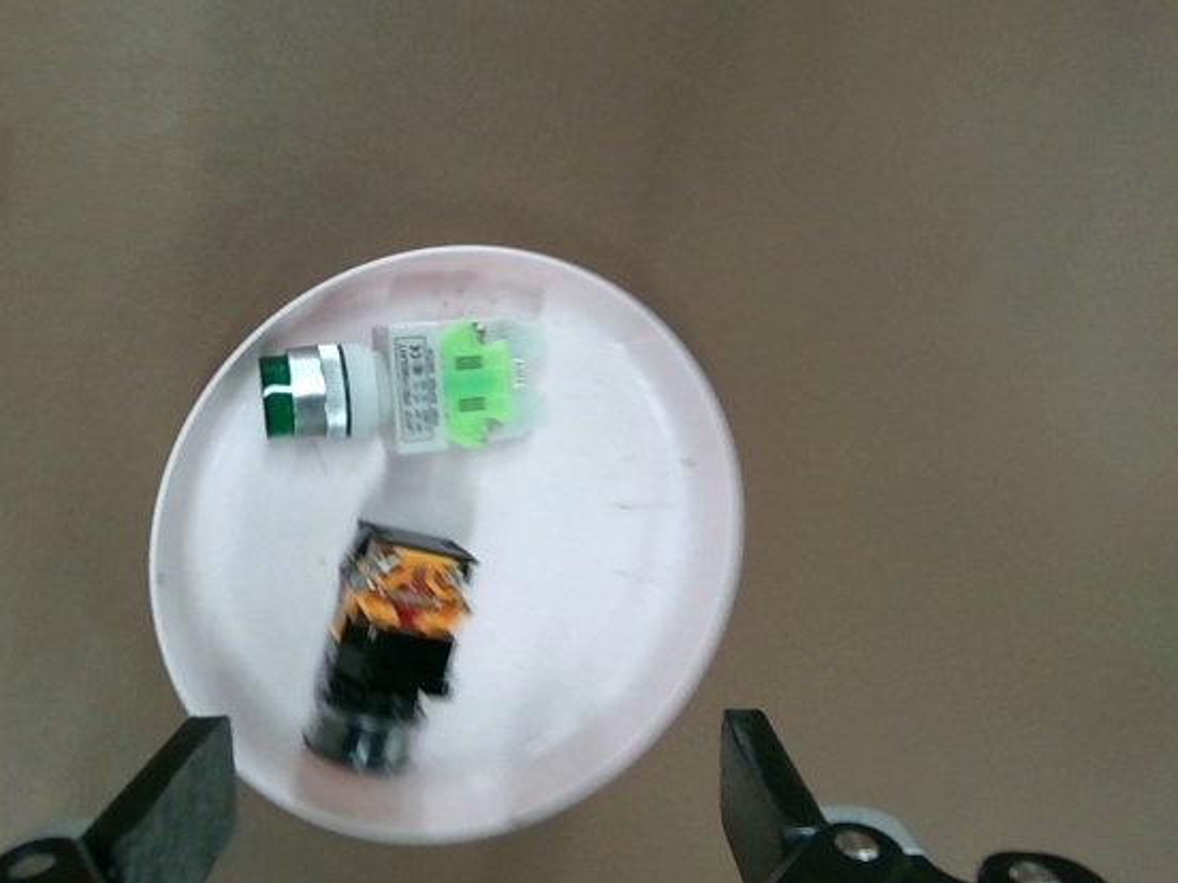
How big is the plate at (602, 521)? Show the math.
True size ≈ 18.7 cm
Opposite edges: (446, 248), (446, 841)
Size in pixels = 841 − 248 = 593 px
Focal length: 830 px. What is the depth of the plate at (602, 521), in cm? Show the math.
Distance = focal length × true size ÷ size in pixels = 830 × 18.7 ÷ 593 = 26.2 cm
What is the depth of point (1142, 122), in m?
0.357
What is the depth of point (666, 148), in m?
0.280
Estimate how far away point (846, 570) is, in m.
0.325
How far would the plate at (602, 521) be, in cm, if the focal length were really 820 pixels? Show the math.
Distance = focal length × true size ÷ size in pixels = 820 × 18.7 ÷ 593 = 25.9 cm
